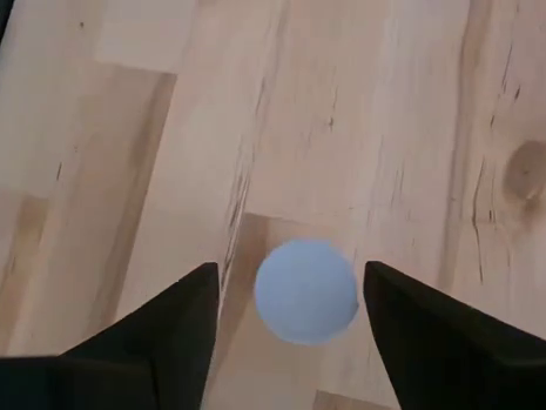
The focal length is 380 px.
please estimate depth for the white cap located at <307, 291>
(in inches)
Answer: 3.6 inches
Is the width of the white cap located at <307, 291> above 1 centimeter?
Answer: yes
